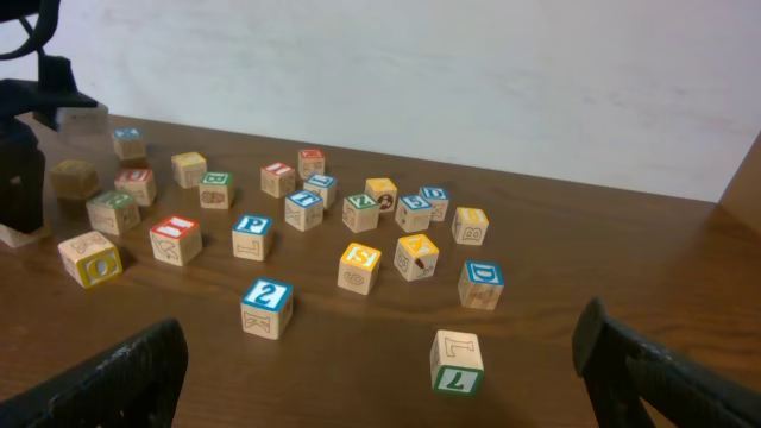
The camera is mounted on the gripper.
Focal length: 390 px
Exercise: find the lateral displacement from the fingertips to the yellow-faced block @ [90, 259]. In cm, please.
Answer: 22.6 left
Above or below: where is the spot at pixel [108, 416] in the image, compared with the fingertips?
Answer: below
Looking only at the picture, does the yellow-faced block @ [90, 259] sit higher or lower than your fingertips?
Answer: higher
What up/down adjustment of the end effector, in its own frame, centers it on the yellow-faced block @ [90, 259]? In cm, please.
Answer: 8.8 down
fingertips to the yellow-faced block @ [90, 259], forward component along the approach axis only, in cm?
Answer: 18.5
